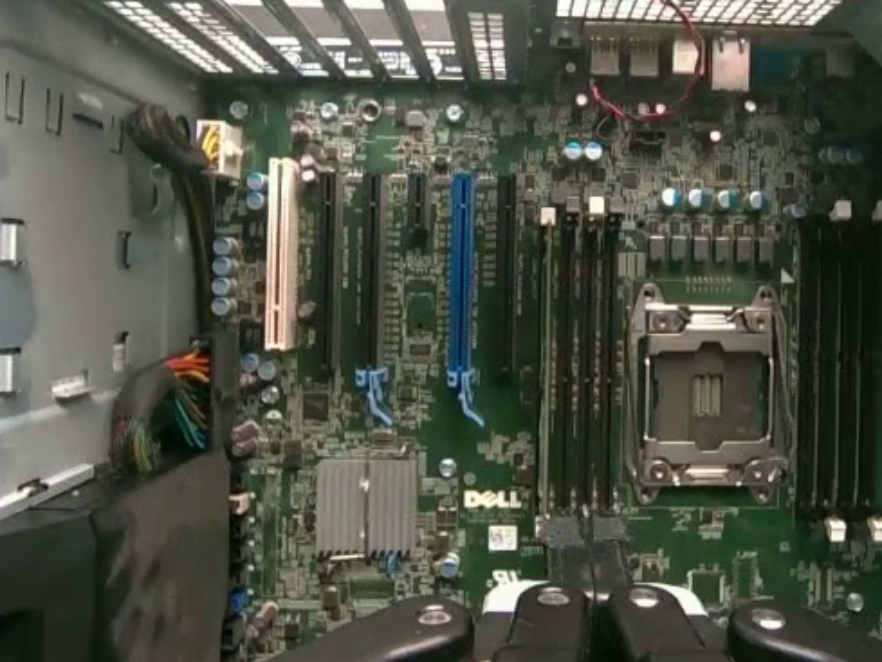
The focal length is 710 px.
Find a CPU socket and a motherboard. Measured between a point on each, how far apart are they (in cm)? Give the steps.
CPU socket: at (700, 428), depth ≈ 33.6 cm
Motherboard: at (527, 314), depth ≈ 33.7 cm
Difference across the image ≈ 9.8 cm
Depth difference = 33.7 - 33.6 = 0.1 cm
Total distance = √(difference across the image² + depth difference²) = √(9.8² + 0.1²) = 9.8 cm
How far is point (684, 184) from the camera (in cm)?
34.1
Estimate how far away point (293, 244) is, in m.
0.327
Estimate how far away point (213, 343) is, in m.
0.308
